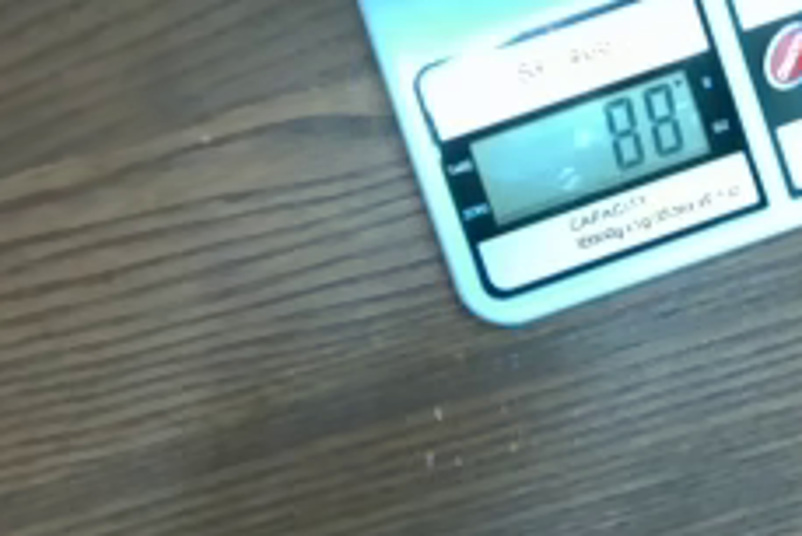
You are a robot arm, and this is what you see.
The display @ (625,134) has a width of 0.8in.
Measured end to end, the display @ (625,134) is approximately 2.0in.
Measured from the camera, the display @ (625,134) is 10.3in away.
